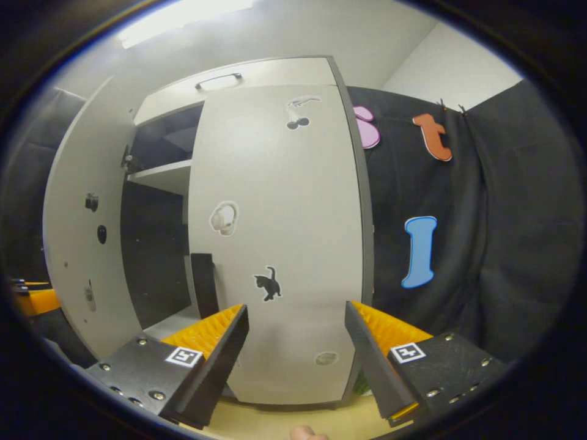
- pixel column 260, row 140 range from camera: 0.295 m
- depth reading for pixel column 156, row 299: 0.397 m
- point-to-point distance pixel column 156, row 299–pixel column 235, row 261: 0.351 m
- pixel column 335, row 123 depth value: 0.292 m
